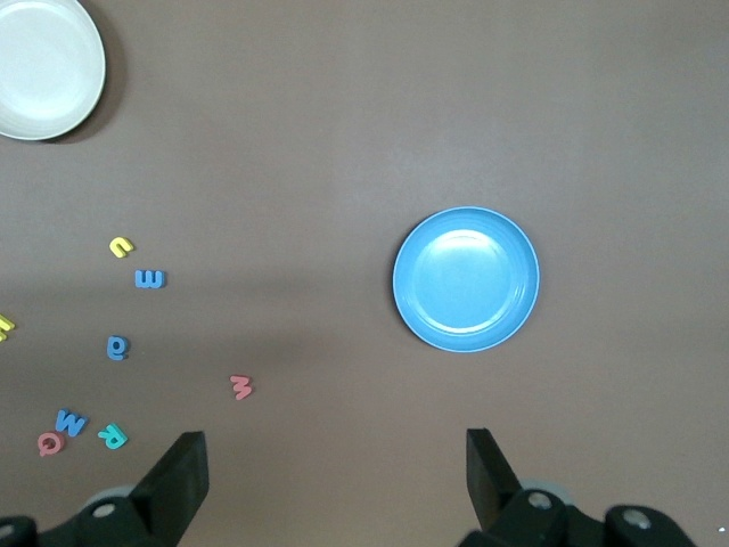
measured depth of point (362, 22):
0.571 m
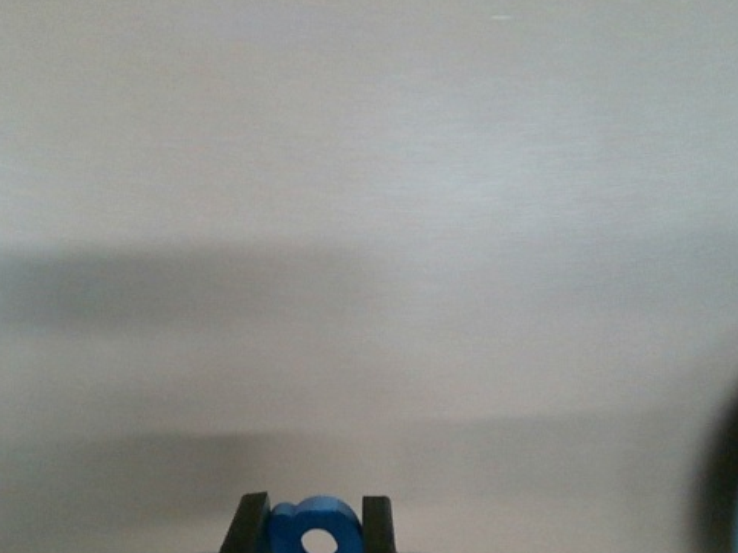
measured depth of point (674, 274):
0.242 m
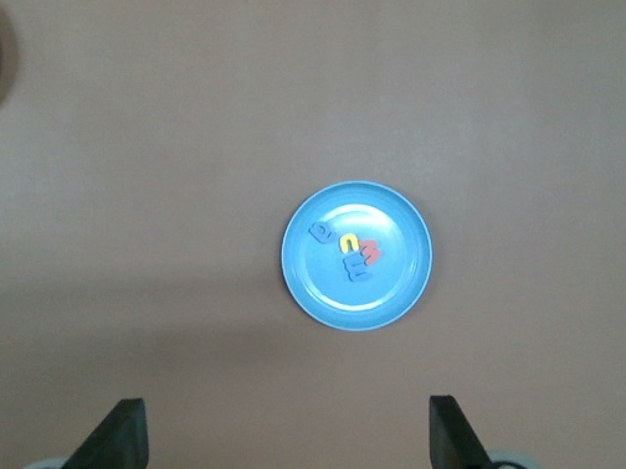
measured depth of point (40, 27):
0.641 m
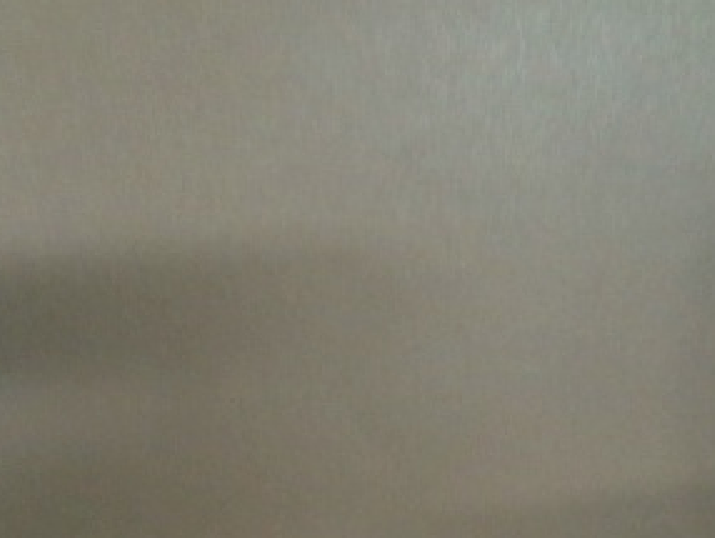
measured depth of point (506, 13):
0.249 m
